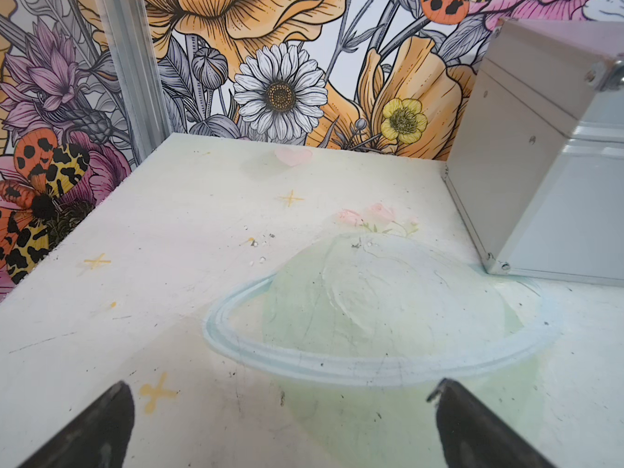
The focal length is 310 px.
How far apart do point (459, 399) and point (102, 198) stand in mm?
438

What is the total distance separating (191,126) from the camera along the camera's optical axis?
0.462 metres

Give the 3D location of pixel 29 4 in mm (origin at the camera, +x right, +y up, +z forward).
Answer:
(-260, 197, 259)

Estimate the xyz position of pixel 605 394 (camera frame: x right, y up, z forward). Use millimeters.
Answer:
(186, -95, 220)

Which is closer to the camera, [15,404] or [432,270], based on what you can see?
[15,404]

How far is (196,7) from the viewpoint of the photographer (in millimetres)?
367

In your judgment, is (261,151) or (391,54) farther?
(261,151)

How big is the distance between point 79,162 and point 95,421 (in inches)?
14.32

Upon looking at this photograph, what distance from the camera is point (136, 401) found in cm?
18.6

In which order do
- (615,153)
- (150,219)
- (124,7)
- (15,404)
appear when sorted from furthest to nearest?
(124,7) → (150,219) → (615,153) → (15,404)

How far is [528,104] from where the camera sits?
0.249 metres

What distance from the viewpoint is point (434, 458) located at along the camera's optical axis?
183 mm

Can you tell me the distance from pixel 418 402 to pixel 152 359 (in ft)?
0.575

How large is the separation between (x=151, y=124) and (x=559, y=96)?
1.521ft

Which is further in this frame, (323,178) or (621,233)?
(323,178)

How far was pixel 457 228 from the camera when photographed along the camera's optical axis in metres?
0.331

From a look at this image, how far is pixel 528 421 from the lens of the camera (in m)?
0.203

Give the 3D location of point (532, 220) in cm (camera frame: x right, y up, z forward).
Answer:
(16.4, 1.0, 24.9)

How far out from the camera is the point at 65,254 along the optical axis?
0.864ft

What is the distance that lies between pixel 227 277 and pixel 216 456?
0.122 metres

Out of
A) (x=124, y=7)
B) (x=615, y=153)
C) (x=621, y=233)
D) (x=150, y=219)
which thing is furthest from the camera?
(x=124, y=7)

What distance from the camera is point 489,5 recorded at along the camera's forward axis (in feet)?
1.117

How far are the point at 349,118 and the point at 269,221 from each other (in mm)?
201
